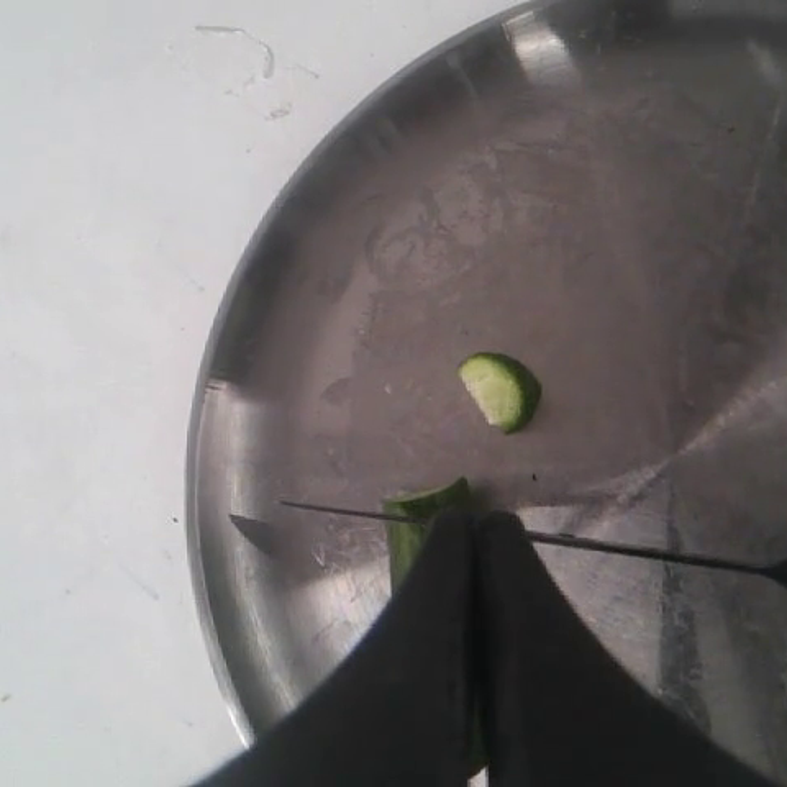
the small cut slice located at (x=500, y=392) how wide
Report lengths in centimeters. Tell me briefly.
The small cut slice located at (x=500, y=392) is roughly 1.8 centimeters across.
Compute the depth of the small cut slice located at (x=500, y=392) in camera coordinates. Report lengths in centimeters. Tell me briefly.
Measured from the camera, the small cut slice located at (x=500, y=392) is 21.8 centimeters away.
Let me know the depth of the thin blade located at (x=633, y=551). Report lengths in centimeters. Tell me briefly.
From the lens, the thin blade located at (x=633, y=551) is about 21.0 centimeters away.
